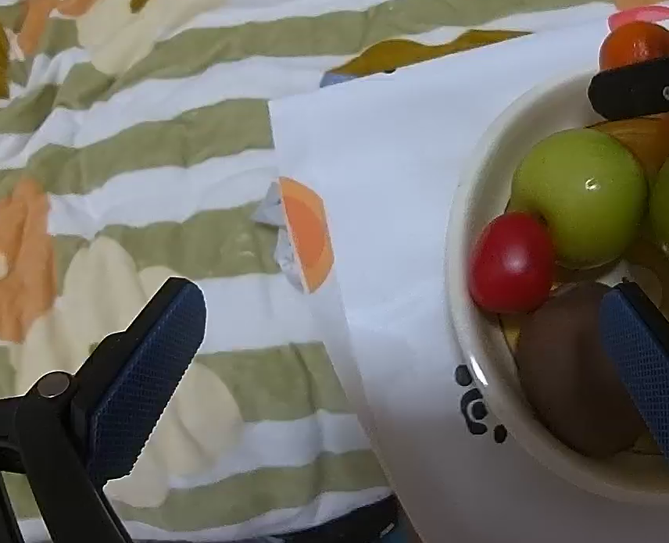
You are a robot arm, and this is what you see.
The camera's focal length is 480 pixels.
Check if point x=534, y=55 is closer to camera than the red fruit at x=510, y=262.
nope
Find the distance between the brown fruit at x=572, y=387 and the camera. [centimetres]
14.1
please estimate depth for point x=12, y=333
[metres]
0.444
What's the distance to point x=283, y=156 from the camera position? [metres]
0.244
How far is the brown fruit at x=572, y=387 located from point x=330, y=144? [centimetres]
16.4
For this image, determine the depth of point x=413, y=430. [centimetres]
18.0
